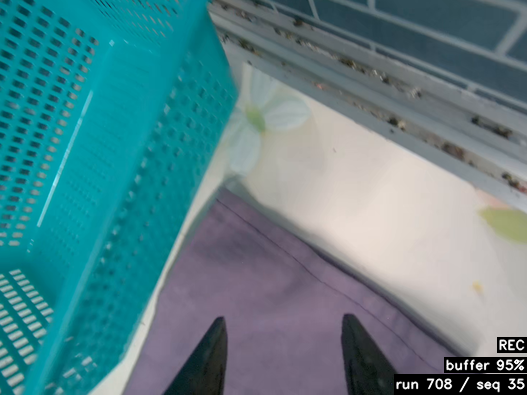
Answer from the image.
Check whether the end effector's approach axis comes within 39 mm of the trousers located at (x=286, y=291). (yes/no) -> no
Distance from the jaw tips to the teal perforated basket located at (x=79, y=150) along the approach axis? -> 222 mm.
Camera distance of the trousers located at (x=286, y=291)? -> The camera is 197 mm from the trousers located at (x=286, y=291).
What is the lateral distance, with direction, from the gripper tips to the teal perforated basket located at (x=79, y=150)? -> Roughly 240 mm to the left for the teal perforated basket located at (x=79, y=150).
